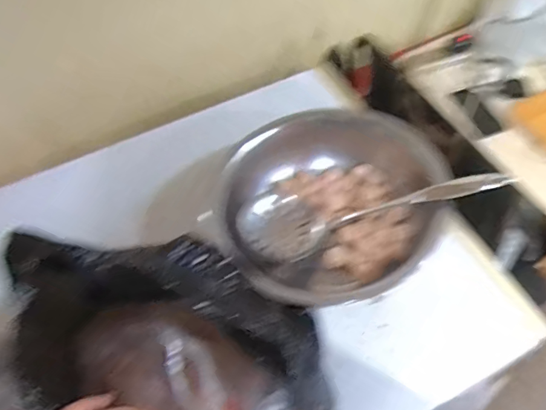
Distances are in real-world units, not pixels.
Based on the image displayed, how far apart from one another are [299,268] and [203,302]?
250 mm

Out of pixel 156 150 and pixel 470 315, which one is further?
pixel 156 150

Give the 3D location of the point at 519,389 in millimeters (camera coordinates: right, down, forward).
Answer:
(806, 607, 1388)

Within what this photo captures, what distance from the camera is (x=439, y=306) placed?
618 millimetres

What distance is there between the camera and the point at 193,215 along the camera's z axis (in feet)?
2.38

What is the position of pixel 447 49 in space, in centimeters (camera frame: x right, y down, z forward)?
(43.8, -38.8, 112.0)

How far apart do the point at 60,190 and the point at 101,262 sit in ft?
1.61

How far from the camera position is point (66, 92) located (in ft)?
3.49

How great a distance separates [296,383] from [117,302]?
7.24 inches

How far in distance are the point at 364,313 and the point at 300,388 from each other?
19.6cm

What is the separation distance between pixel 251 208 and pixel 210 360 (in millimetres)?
272

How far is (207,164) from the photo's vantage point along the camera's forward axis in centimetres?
73.8

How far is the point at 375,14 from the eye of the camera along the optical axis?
1159 mm

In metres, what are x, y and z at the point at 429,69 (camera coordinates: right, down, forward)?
(0.385, -0.329, 1.104)

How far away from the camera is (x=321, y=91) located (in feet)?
3.17

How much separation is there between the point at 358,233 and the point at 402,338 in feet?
0.54

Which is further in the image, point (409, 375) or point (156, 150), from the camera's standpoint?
point (156, 150)

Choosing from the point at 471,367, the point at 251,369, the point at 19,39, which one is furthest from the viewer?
the point at 19,39

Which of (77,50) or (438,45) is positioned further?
(438,45)

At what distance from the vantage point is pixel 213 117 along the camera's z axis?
971mm

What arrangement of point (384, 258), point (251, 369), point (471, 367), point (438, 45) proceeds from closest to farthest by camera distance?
point (251, 369) < point (471, 367) < point (384, 258) < point (438, 45)

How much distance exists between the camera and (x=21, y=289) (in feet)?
1.53

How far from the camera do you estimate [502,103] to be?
3.280ft
